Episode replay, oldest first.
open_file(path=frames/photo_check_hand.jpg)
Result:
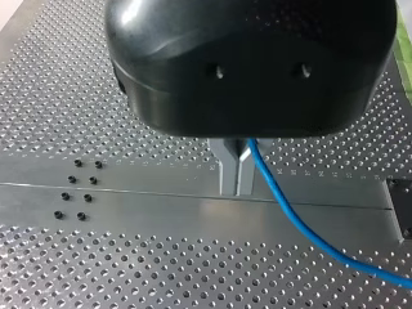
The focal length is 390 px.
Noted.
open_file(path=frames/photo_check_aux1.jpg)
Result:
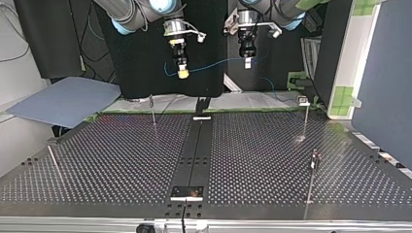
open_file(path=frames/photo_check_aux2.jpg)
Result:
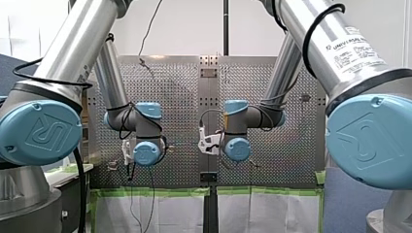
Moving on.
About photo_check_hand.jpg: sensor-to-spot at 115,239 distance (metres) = 0.491
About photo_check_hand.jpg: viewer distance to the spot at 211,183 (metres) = 0.555
